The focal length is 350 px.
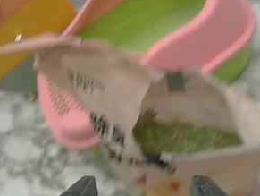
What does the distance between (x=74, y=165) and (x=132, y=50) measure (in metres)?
0.25

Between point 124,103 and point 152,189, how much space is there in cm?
11.4

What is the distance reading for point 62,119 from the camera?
55.2cm

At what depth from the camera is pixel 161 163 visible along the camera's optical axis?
32.0 cm

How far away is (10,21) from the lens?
2.146 ft

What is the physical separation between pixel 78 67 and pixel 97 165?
292 mm

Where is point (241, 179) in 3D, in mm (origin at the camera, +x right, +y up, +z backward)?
(109, -79, -331)

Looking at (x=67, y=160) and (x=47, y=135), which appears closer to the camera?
(x=67, y=160)

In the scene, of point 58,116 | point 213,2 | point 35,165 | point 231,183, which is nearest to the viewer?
point 231,183

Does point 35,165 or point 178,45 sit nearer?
point 178,45

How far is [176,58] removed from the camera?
1.566 feet

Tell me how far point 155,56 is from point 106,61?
0.17m

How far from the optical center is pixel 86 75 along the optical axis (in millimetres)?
332

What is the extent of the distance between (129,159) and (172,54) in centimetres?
18.2

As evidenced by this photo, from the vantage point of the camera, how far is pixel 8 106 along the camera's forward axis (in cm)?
81.2

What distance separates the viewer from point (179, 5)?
2.320ft

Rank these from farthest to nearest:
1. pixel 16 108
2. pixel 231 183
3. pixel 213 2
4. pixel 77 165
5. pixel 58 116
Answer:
pixel 16 108 → pixel 77 165 → pixel 58 116 → pixel 213 2 → pixel 231 183

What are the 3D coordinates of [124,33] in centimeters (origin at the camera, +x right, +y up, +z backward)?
(-0.9, 12.6, -72.3)

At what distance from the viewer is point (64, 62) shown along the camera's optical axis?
34.5 centimetres

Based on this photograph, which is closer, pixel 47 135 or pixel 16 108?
pixel 47 135

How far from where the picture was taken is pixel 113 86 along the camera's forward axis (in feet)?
1.02

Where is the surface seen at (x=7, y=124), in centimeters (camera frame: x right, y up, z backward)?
(-26.2, -5.8, -77.8)

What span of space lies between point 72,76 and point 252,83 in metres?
0.31
